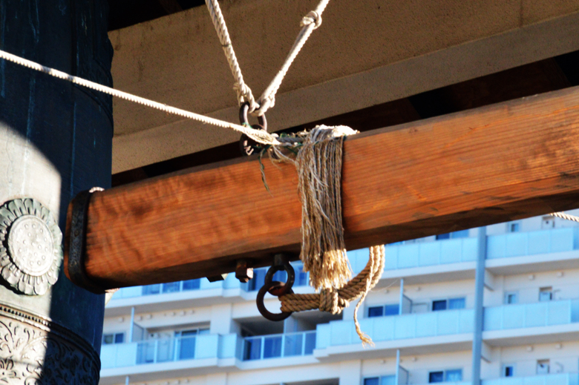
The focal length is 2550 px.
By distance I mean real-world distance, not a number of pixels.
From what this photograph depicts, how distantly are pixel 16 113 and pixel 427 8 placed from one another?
1.75 metres

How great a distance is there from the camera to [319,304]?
3.85 meters

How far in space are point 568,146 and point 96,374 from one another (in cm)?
128

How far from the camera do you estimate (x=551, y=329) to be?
62298 millimetres

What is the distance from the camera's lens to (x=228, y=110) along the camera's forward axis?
637cm

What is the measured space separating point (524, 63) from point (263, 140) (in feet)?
6.24

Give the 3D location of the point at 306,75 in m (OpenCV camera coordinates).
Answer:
(0.04, -0.29, 6.25)

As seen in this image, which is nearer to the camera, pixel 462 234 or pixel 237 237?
pixel 237 237

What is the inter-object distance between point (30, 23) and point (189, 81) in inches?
69.7

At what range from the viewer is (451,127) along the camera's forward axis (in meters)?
3.81

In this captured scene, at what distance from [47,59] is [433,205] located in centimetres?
122

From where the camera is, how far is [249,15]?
639cm

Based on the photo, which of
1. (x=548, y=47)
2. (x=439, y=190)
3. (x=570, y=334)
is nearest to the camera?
(x=439, y=190)

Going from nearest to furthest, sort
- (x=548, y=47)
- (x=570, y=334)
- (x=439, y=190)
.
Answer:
(x=439, y=190) → (x=548, y=47) → (x=570, y=334)

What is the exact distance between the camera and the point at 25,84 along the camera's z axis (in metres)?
4.58

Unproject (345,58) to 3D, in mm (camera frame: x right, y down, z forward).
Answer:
(136, -325, 6184)

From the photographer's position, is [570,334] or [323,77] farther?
[570,334]

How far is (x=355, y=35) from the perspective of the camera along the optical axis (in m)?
6.16

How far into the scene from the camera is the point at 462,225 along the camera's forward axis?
379cm

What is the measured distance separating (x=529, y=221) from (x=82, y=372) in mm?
65912

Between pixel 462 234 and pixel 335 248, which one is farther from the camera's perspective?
pixel 462 234

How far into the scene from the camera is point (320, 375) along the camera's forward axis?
224 feet

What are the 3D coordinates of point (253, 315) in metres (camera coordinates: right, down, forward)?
(-1.02, 3.50, 72.62)
